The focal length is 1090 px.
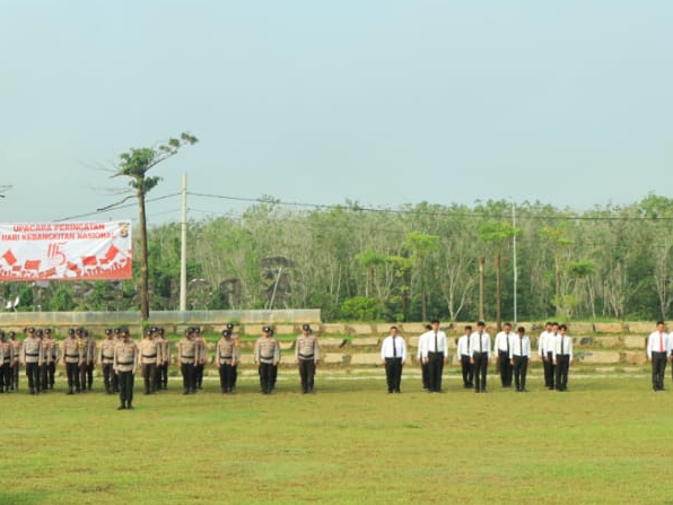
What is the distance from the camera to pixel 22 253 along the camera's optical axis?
3791 centimetres

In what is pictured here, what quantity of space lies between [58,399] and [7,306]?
88.2 feet

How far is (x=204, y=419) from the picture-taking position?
18.0 metres

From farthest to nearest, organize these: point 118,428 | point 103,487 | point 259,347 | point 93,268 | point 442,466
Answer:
point 93,268
point 259,347
point 118,428
point 442,466
point 103,487

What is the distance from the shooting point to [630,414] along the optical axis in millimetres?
18884

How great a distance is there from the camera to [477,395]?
24621 millimetres

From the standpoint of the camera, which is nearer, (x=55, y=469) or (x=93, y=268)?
(x=55, y=469)

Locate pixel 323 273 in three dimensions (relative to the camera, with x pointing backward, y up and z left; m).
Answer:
(-76.16, -1.52, 0.95)

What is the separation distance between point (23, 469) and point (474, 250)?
68.7m

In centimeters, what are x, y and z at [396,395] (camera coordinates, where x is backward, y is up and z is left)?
(-2464, -323, -134)

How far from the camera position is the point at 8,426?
16.4 meters

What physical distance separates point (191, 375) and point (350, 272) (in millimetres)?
49935

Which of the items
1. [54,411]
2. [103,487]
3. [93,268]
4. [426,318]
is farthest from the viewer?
[426,318]

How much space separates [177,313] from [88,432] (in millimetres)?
28974

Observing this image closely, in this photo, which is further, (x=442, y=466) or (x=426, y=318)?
(x=426, y=318)

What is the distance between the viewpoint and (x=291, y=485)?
997 centimetres

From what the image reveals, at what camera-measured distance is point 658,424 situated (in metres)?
16.7

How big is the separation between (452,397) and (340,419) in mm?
6782

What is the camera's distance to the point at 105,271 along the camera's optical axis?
37.4m

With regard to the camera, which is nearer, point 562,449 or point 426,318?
point 562,449

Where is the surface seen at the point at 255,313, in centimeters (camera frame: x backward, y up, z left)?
(-4410, -249, 328)

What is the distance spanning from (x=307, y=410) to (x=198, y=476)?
9569 mm

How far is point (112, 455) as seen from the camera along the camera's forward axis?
12.3m
